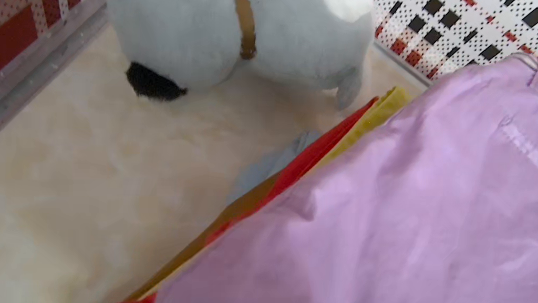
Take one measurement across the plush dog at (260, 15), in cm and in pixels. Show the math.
Real size ≈ 22.3 cm
Opposite edges: (116, 29), (371, 6)
Size in pixels = √((371 − 116)² + (29 − 6)²) = 256 px
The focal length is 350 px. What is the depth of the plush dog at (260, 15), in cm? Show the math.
Distance from the camera = focal length × real size / size in pixels = 350 × 22.3 / 256 = 30.5 cm
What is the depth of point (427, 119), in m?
0.179
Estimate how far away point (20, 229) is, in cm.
24.7
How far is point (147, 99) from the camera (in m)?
0.323
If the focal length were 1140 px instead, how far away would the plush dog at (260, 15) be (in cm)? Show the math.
Distance from the camera = focal length × real size / size in pixels = 1140 × 22.3 / 256 = 99.3 cm
